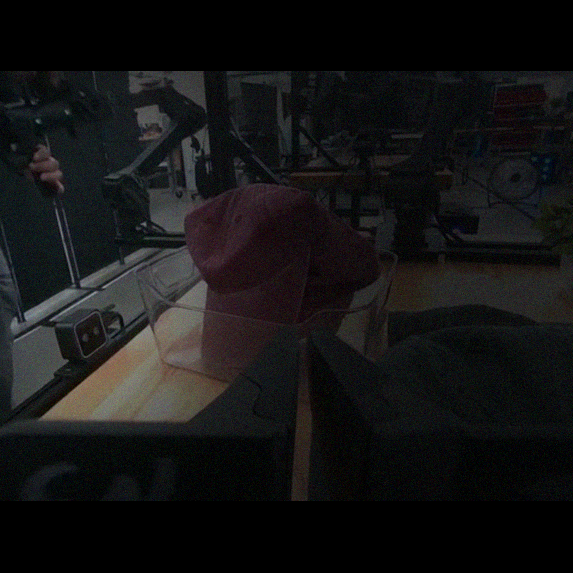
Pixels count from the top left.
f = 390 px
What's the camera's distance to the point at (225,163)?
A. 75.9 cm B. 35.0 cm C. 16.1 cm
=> A.
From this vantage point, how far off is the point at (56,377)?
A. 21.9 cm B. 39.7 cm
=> B.
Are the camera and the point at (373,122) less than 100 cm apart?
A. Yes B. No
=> A.
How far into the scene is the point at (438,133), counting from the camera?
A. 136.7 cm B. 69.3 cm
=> B.
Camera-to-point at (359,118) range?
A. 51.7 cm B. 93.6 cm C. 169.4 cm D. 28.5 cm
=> A.
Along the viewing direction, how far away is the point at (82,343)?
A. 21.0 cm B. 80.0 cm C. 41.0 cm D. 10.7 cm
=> C.
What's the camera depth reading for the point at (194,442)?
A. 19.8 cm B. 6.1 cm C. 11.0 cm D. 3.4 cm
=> D.
